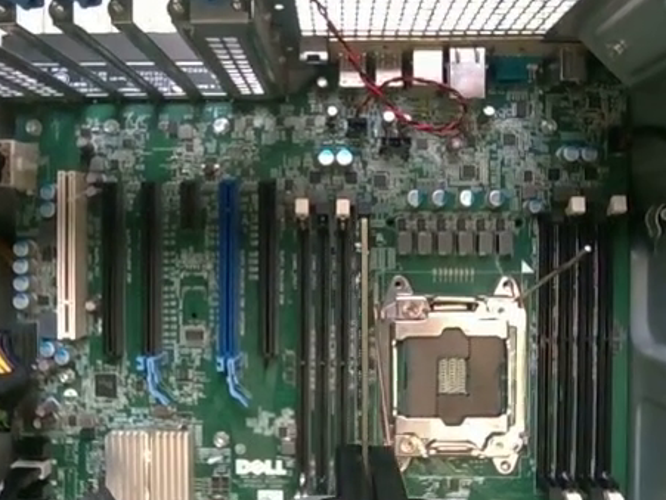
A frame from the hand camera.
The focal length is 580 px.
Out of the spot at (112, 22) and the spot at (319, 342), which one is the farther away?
the spot at (319, 342)
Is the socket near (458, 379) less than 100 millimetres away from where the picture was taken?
nope
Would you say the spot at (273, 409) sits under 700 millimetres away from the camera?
yep
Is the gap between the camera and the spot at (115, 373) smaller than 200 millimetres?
nope
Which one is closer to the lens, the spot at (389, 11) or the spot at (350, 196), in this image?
the spot at (389, 11)
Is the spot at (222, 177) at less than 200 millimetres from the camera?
nope
